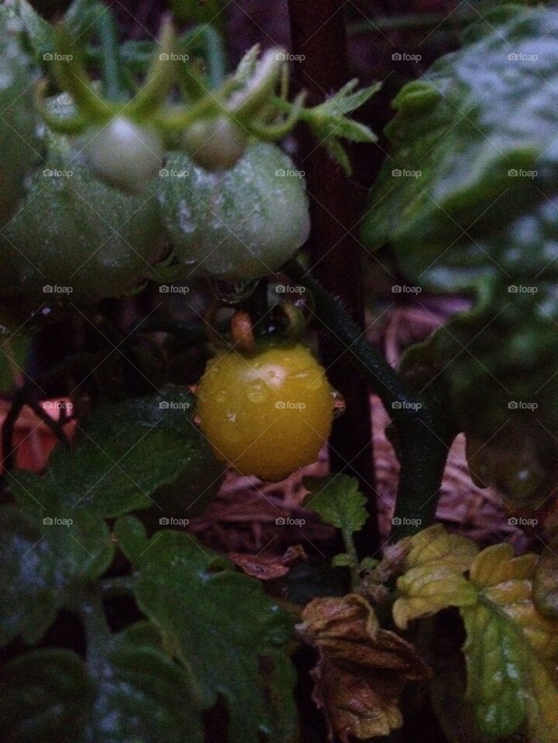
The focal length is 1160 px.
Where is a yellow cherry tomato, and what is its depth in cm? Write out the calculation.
Location: (266, 409)
Endpoints: (198, 396), (330, 422)
Span in the image = √((330 - 198)² + (422 - 396)²) = 135 px
Real span ≈ 2.8 cm
Depth = focal length × real span / span in the image = 1160 × 2.8 / 135 = 24.1 cm
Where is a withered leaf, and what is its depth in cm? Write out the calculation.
Location: (268, 562)
Endpoints: (235, 564), (307, 559)
Span in the image = √((307 - 235)² + (564 - 559)²) = 72 px
Real span ≈ 1.5 cm
Depth = focal length × real span / span in the image = 1160 × 1.5 / 72 = 24.2 cm
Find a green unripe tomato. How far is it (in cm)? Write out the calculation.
Location: (236, 214)
Endpoints: (163, 215), (307, 211)
Span in the image = √((307 - 163)² + (215 - 211)²) = 144 px
Real span ≈ 2.8 cm
Depth = focal length × real span / span in the image = 1160 × 2.8 / 144 = 22.6 cm
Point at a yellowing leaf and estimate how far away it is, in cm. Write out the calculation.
Location: (430, 591)
Endpoints: (393, 605), (465, 579)
Span in the image = √((465 - 393)² + (605 - 579)²) = 77 px
Real span ≈ 1.5 cm
Depth = focal length × real span / span in the image = 1160 × 1.5 / 77 = 22.6 cm
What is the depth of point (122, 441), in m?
0.245
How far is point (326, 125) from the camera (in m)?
0.225
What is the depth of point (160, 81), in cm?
18.3
